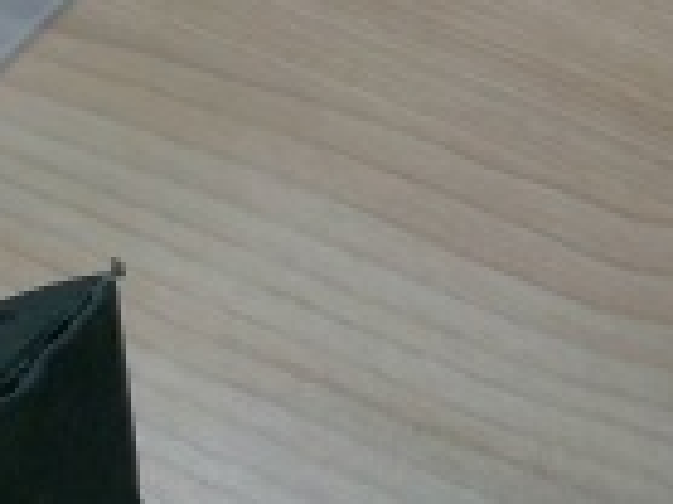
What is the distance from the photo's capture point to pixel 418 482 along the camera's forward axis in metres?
0.147

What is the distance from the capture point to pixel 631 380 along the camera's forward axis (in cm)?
15.1

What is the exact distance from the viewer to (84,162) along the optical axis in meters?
0.188

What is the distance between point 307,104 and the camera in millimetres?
190

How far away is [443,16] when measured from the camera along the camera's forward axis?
199mm

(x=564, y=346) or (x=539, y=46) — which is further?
(x=539, y=46)

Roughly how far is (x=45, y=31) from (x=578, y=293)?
11.3 cm

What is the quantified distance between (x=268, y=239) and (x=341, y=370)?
0.090 feet

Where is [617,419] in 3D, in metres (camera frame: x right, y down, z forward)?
(0.041, 0.024, 0.148)

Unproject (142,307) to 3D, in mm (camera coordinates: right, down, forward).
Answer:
(-29, 9, 170)

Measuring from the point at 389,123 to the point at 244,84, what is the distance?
2.8cm

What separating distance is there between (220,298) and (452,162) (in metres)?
0.045

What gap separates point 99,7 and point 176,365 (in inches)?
3.24

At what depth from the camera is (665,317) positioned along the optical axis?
15.7cm

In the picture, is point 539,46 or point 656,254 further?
point 539,46

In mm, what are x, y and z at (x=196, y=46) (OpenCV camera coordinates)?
(-25, -38, 201)

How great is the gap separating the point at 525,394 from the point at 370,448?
0.078 ft

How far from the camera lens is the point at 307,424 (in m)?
0.155

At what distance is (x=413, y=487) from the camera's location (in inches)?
5.77

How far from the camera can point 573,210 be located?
17.0 centimetres
